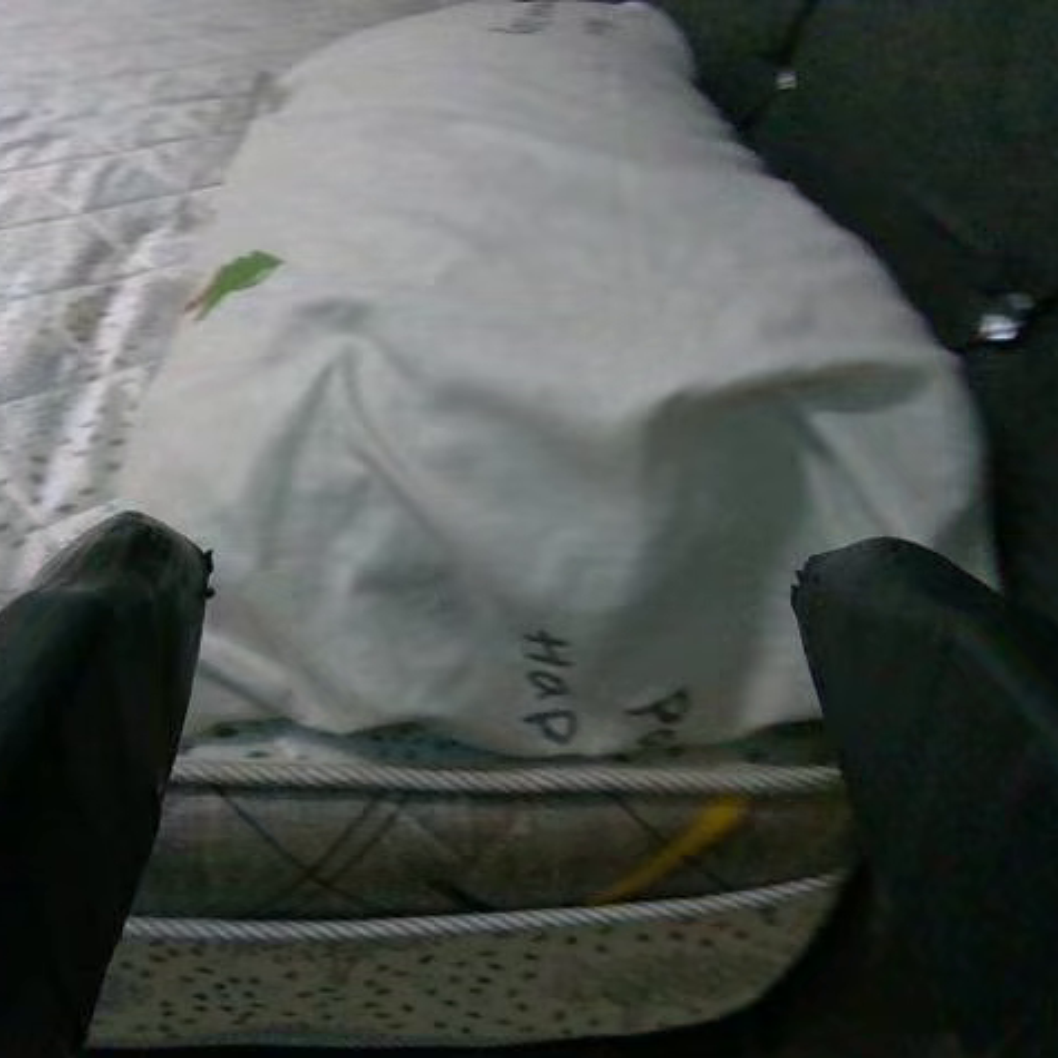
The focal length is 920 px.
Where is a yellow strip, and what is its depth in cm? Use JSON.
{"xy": [725, 814], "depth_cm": 36.8}
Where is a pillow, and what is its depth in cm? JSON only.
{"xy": [520, 399], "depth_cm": 30.6}
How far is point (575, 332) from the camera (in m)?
0.31
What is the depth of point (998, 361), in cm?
33.5
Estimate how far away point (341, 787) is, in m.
0.35
